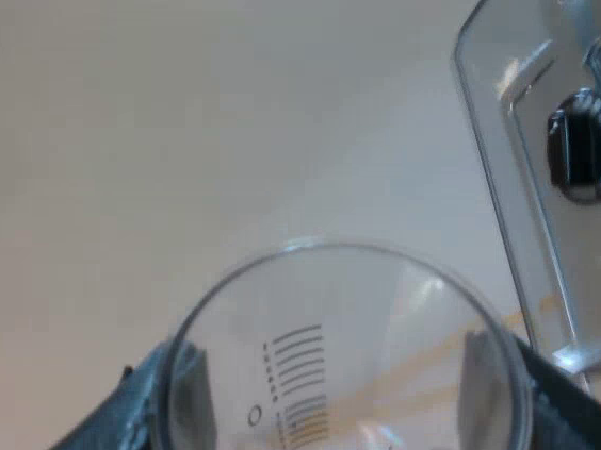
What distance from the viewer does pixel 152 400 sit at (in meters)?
0.092

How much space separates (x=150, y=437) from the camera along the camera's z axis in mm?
86

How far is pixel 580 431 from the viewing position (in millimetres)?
80

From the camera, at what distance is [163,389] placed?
3.74 inches

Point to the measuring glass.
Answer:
(337, 326)

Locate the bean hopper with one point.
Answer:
(545, 219)

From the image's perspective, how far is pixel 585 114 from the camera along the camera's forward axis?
0.652 feet
